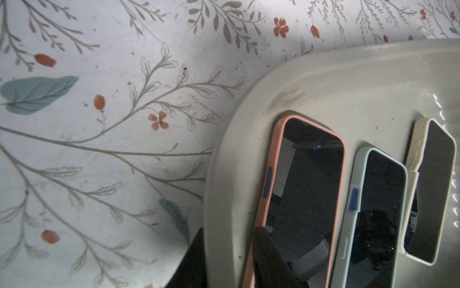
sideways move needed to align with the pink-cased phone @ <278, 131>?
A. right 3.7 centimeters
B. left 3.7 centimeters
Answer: A
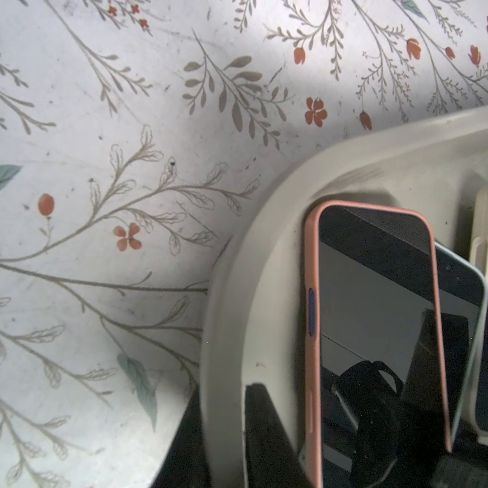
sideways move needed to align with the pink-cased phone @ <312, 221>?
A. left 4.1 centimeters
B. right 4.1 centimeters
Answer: B
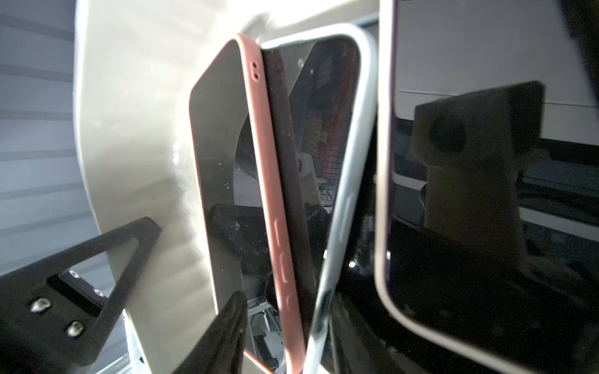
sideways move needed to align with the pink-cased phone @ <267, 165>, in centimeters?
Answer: Left 1.1 centimeters
